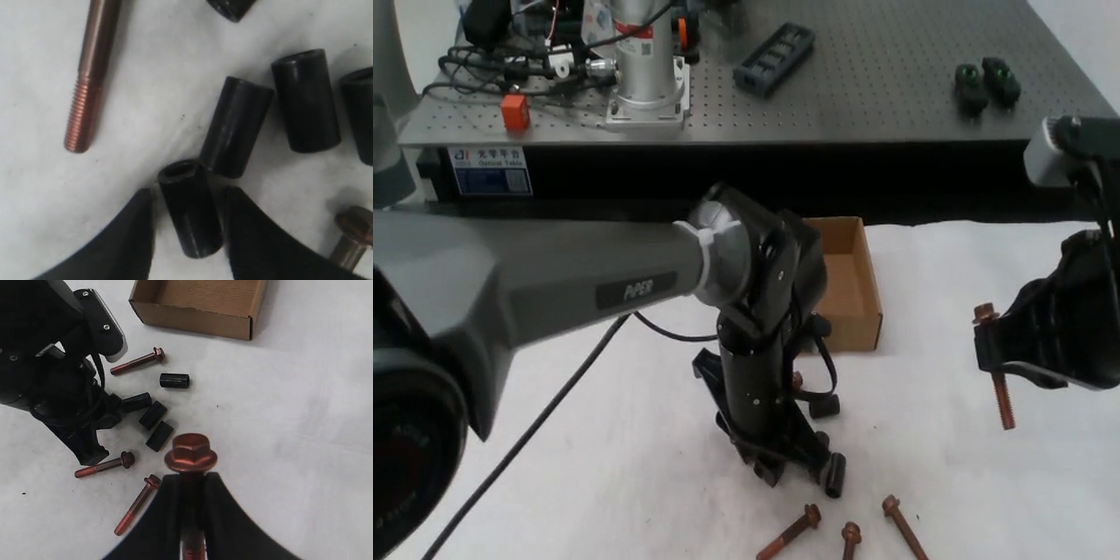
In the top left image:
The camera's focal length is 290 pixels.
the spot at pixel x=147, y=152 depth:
114 mm
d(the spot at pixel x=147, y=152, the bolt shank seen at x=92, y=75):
35 mm
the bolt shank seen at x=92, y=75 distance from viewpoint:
98 mm
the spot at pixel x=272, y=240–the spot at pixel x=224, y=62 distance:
63 mm
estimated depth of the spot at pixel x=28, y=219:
117 mm
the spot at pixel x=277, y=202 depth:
123 mm
